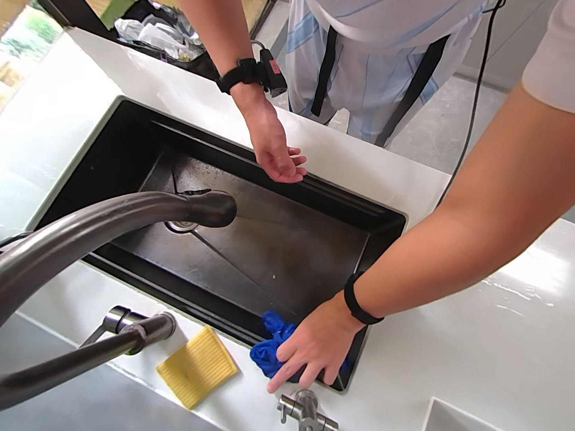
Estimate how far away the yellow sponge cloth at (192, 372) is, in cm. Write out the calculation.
Endpoints: (170, 390), (225, 346)
Actual size ≈ 12.3 cm
Size in pixels = sqrt((225 - 170)^2 + (390 - 346)^2) = 70 px
Focal length ≈ 240 px
Depth = focal length * actual size / size in pixels = 240 * 12.3 / 70 = 42.2 cm
